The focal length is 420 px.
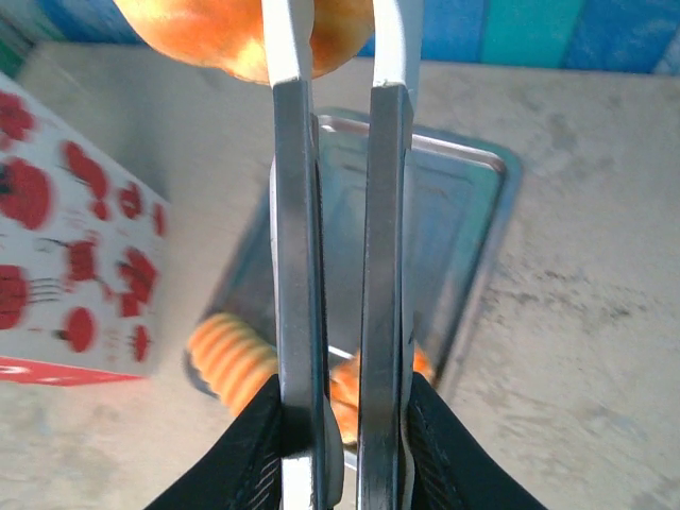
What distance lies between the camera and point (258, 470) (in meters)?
0.063

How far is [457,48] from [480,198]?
0.206 meters

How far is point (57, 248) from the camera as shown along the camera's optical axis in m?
0.339

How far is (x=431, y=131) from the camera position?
47.9cm

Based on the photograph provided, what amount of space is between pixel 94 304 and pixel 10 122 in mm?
160

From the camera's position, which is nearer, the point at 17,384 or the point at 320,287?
the point at 320,287

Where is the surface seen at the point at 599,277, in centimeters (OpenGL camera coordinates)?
(24.4, -2.4, -38.9)

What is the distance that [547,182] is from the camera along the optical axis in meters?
0.432

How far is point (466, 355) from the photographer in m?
0.388

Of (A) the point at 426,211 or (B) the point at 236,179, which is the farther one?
(B) the point at 236,179

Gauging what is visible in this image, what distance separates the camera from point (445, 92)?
19.51 inches

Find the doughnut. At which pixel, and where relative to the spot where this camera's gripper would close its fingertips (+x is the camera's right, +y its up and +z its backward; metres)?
(234, 37), offset (-0.030, 0.090, -0.015)

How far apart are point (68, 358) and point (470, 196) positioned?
0.405m

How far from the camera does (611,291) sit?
0.382m

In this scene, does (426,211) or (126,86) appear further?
(126,86)

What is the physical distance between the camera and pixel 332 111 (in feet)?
1.703

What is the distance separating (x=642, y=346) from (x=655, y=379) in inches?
1.10

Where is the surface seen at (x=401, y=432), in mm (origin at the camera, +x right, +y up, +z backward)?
(11, -32, -74)
